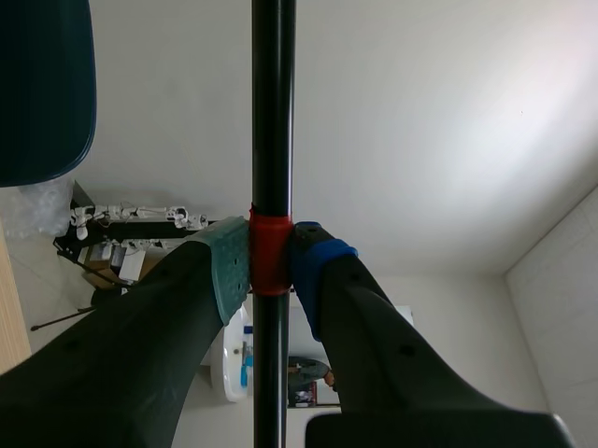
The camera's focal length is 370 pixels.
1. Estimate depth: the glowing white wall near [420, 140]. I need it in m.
1.40 meters.
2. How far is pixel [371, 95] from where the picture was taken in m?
1.24 meters.
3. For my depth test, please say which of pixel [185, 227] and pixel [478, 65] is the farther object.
Pixel [185, 227].
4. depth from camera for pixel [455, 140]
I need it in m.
1.39 meters.
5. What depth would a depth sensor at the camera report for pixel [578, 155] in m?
1.44 meters.
